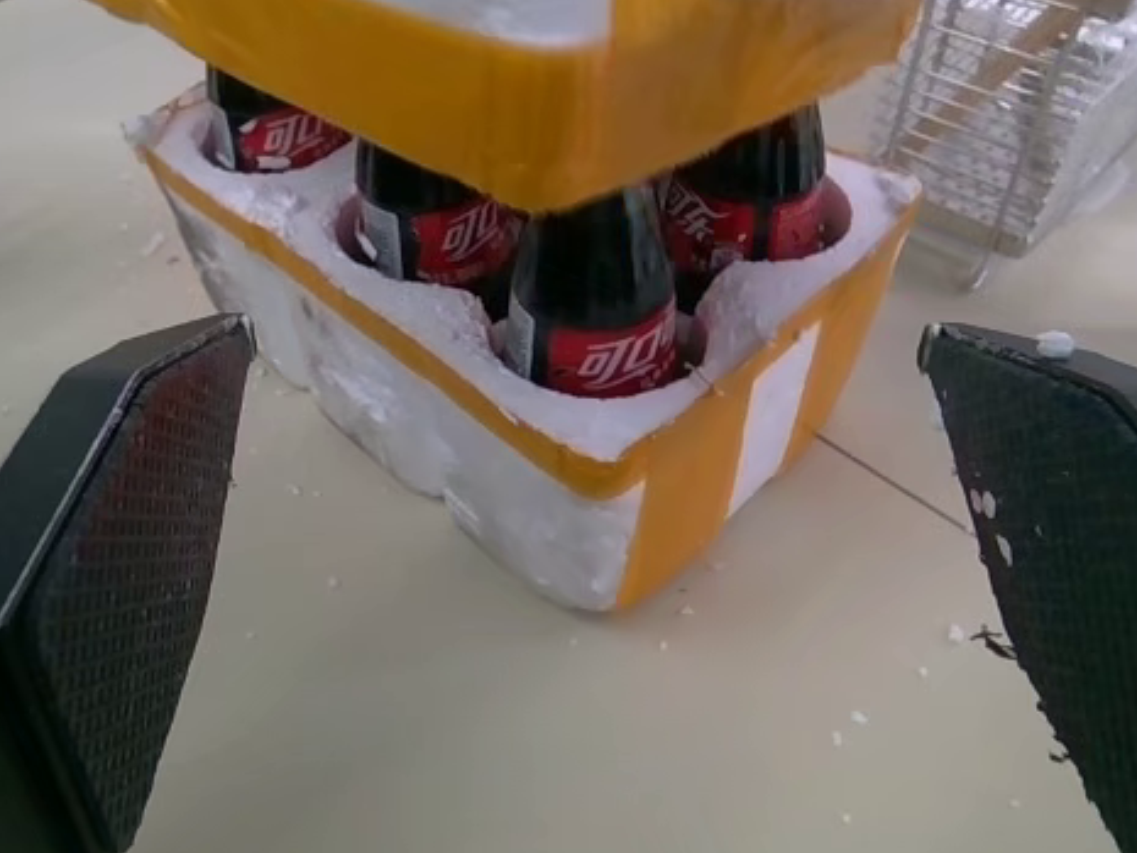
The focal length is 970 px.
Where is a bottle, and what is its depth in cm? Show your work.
Location: (592, 301)
Opposite edges: (511, 297), (672, 290)
Span in the image = sqrt((672 - 511)^2 + (297 - 290)^2) = 161 px
Real span: about 4.2 cm
Distance from the camera = focal length * real span / span in the image = 970 * 4.2 / 161 = 25.3 cm
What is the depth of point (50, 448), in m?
0.069
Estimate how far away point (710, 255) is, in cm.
29.8
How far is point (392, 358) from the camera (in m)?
0.298
